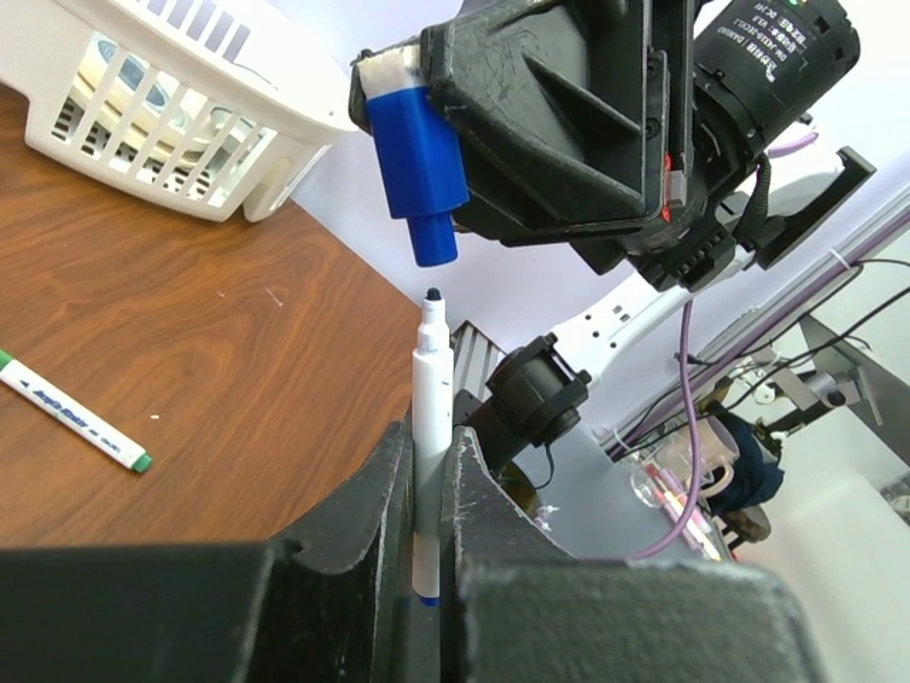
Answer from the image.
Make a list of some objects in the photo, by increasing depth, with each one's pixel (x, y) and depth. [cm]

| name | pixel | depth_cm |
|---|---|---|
| green and white marker | [54, 401] | 30.8 |
| white plastic basket | [202, 108] | 44.8 |

